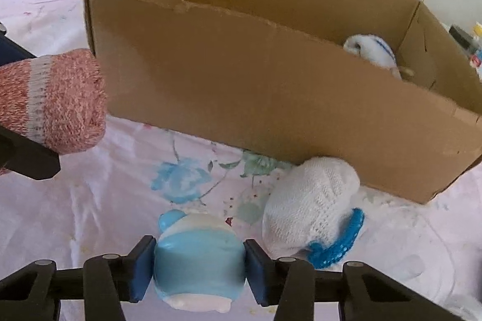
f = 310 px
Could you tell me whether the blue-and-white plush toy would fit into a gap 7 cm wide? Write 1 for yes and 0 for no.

1

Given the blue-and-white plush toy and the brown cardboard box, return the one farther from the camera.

brown cardboard box

